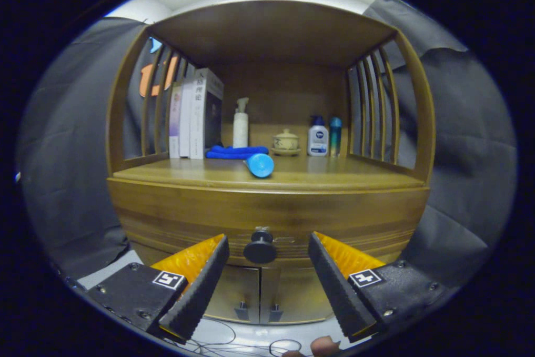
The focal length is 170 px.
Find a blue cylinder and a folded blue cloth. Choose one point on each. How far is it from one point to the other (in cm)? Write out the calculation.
Blue cylinder: at (260, 165), depth ≈ 21.1 cm
Folded blue cloth: at (235, 151), depth ≈ 39.0 cm
Difference in the image plane ≈ 7.9 cm
Depth difference = 39.0 - 21.1 = 17.9 cm
Distance = √(difference in the image plane² + depth difference²) = √(7.9² + 17.9²) = 19.6 cm
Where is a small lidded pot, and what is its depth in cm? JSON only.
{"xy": [286, 142], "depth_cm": 44.9}
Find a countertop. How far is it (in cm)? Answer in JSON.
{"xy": [327, 178], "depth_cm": 22.3}
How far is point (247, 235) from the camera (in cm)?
19.6
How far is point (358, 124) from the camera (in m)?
0.449
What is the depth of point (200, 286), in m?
0.066
